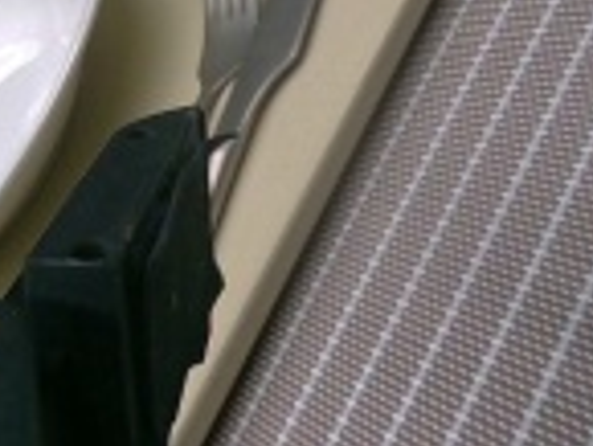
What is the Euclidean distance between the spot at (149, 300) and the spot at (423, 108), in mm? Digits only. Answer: 137
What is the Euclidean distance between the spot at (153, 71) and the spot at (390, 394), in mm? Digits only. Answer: 160
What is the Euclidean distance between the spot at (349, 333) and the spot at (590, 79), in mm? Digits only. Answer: 73
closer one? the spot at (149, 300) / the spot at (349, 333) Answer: spot at (149, 300)
